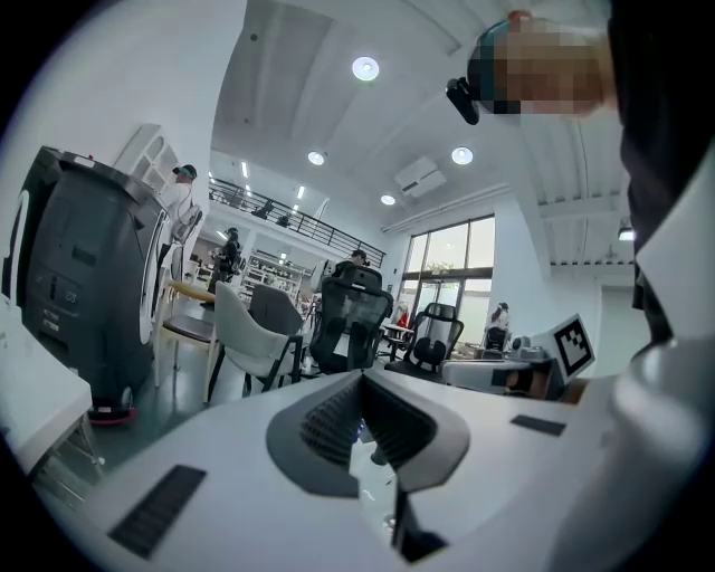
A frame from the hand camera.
Euclidean point (418, 153)–point (324, 303) (m):
4.98
point (430, 153) distance to camera (m):
3.65
d(point (417, 368), point (322, 231)) (m):
5.27
Euclidean point (445, 153)–point (266, 244) (m):
5.82
